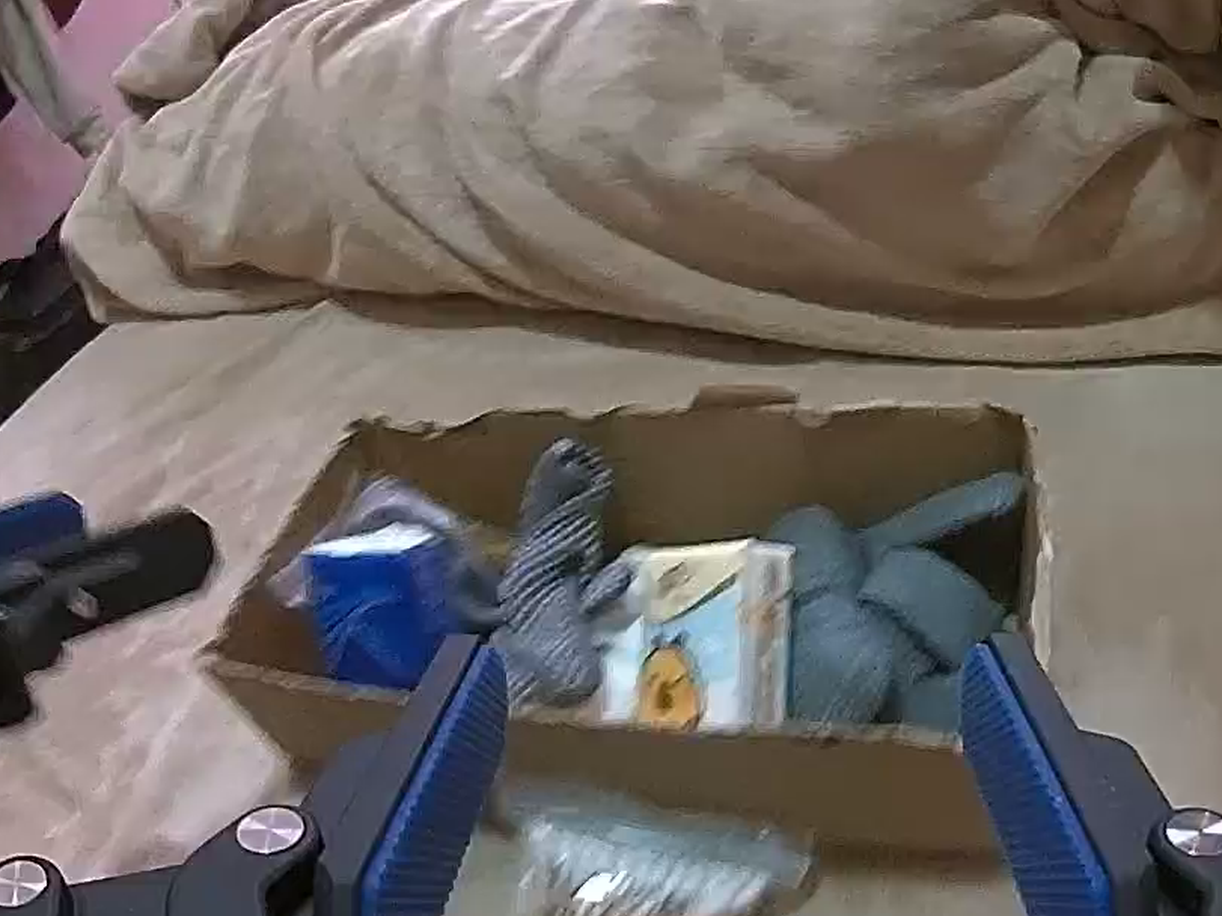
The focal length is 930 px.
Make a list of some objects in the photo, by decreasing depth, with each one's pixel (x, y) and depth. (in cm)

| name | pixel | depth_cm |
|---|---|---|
| cardboard box | [722, 464] | 31.6 |
| gray knitted toy | [555, 577] | 29.1 |
| blue packet | [380, 601] | 26.3 |
| gray knitted toy | [883, 625] | 25.5 |
| small yellow white box | [696, 639] | 24.5 |

